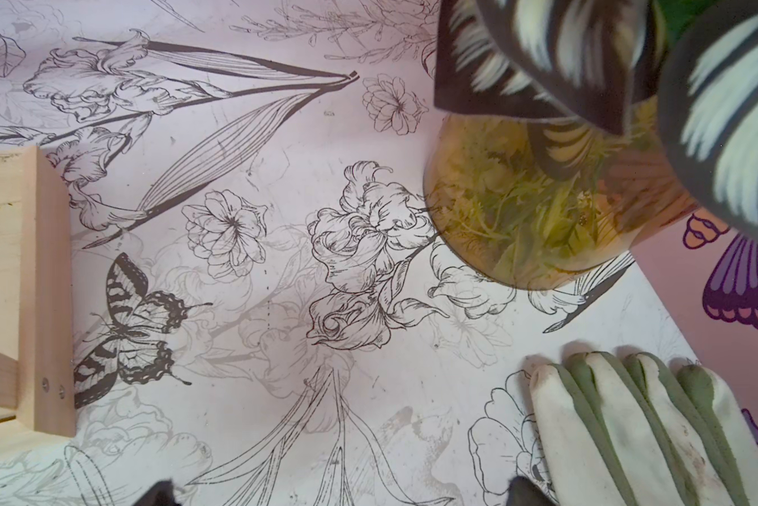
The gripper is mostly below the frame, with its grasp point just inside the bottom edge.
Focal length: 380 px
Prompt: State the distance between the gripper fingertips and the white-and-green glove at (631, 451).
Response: That's about 21.6cm.

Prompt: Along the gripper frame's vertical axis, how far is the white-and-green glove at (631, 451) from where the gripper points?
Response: Go 9.3cm down.

